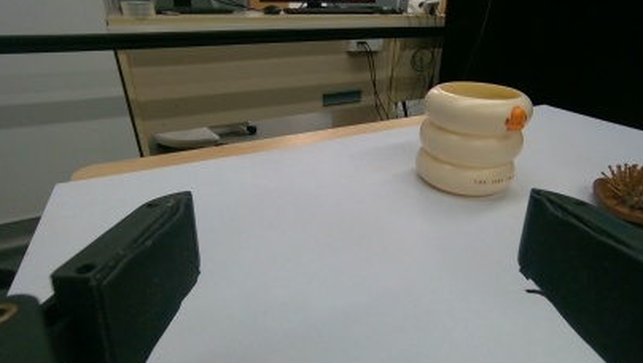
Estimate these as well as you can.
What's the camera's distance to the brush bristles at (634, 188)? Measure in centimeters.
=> 31.0cm
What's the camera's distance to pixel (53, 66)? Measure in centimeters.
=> 112.3cm
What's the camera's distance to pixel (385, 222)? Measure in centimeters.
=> 31.4cm
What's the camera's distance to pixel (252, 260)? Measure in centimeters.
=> 26.4cm
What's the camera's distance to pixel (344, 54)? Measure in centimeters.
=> 155.9cm
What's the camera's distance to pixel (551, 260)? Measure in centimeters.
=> 8.1cm
